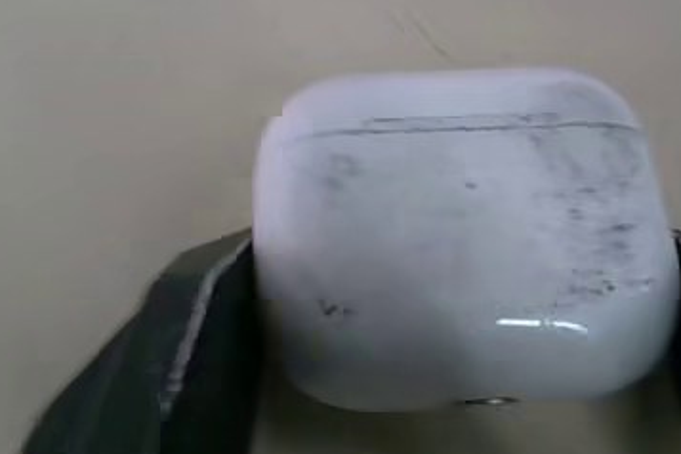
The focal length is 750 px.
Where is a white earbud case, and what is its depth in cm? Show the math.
Position in the image: (466, 239)
Edges: (255, 252), (668, 224)
Span in the image = √((668 - 255)² + (252 - 224)²) = 414 px
Real span ≈ 4.7 cm
Depth = focal length × real span / span in the image = 750 × 4.7 / 414 = 8.5 cm
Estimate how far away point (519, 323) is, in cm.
7.9
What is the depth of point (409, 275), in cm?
8.1
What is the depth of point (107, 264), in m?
0.09
